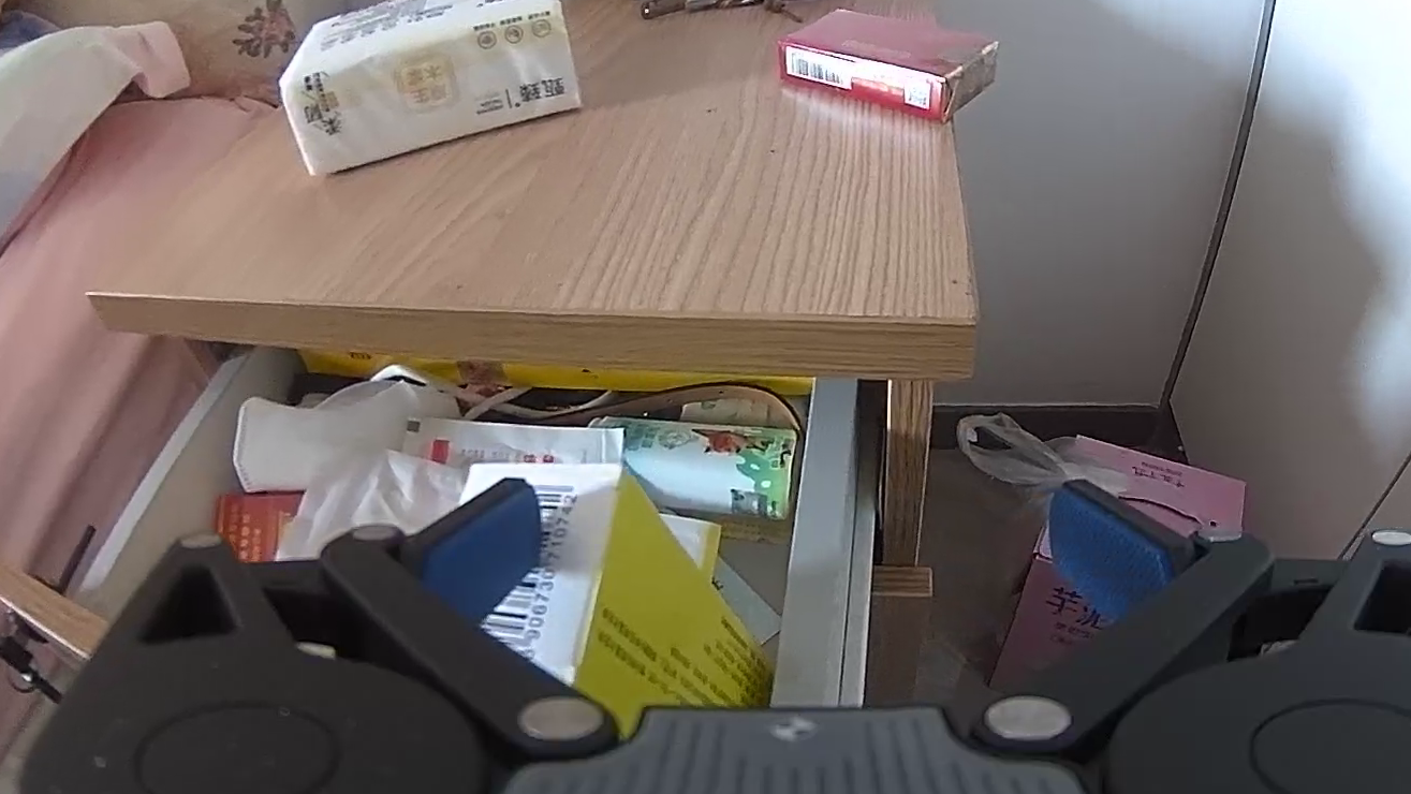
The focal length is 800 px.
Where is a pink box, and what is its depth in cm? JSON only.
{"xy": [1186, 498], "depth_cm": 55.2}
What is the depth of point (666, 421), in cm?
34.5
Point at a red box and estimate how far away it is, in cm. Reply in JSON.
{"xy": [917, 67], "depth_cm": 30.9}
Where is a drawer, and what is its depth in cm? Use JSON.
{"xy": [816, 581], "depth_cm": 23.7}
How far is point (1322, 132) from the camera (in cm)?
48.8
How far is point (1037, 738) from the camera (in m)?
0.055
